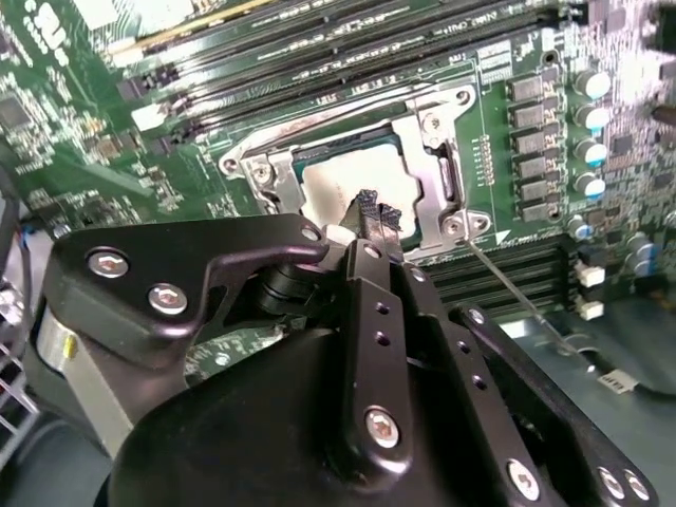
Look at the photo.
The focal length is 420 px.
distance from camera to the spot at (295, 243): 10.5 cm.
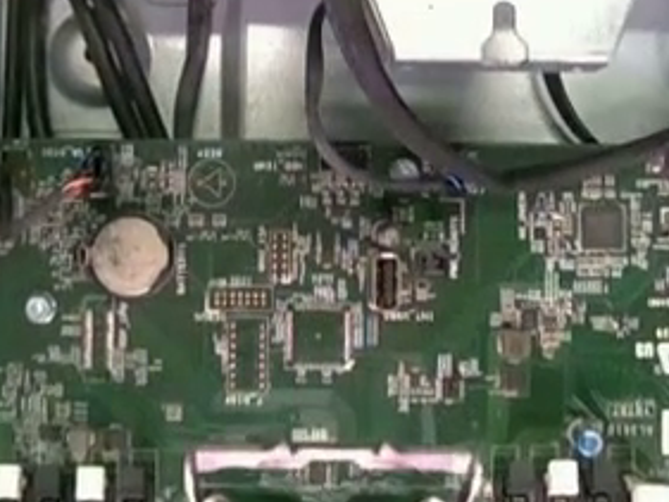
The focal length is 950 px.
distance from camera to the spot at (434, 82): 26.0 cm.
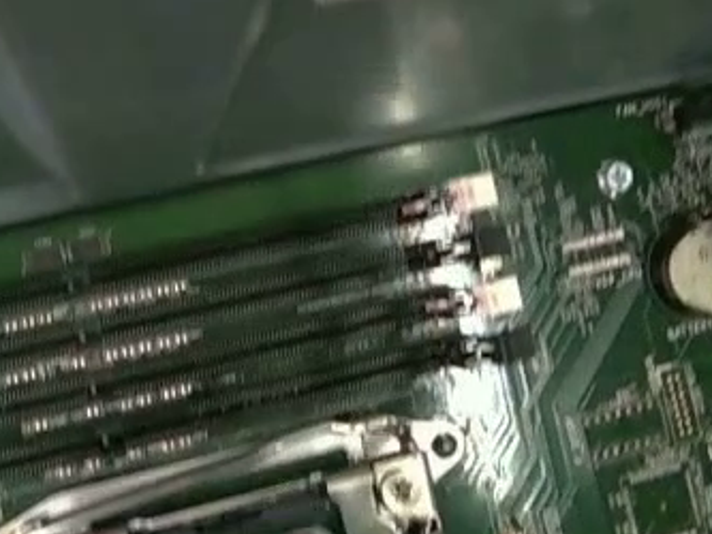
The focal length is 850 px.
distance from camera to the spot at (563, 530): 18.8 cm.
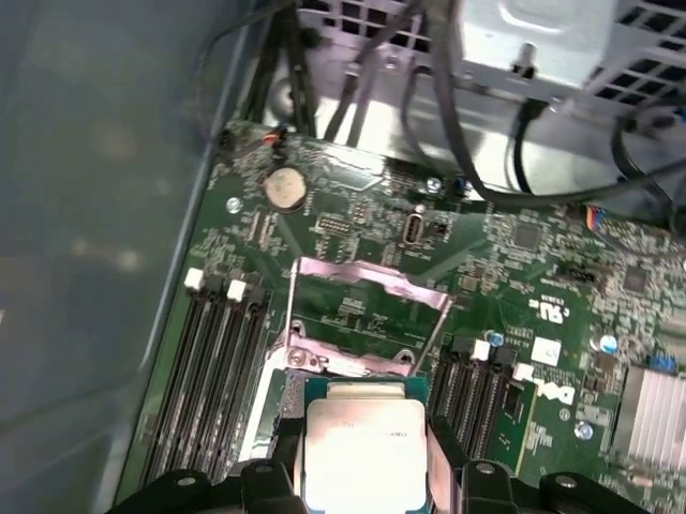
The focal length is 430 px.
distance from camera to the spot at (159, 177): 17.2 cm.
